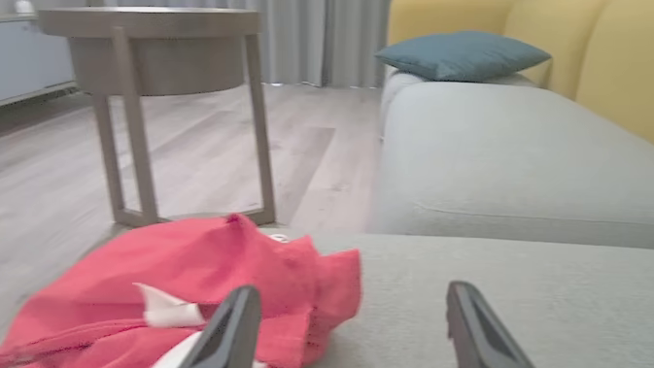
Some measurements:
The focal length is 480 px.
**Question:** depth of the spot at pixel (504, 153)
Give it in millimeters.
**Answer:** 798 millimeters

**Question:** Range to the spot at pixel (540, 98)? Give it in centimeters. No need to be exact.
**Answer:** 140 centimeters

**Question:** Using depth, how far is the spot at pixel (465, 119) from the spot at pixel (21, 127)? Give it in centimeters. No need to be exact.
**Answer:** 229 centimeters

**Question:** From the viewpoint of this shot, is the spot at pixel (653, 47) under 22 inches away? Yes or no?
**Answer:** No

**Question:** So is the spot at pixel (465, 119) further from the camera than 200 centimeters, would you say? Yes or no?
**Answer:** No

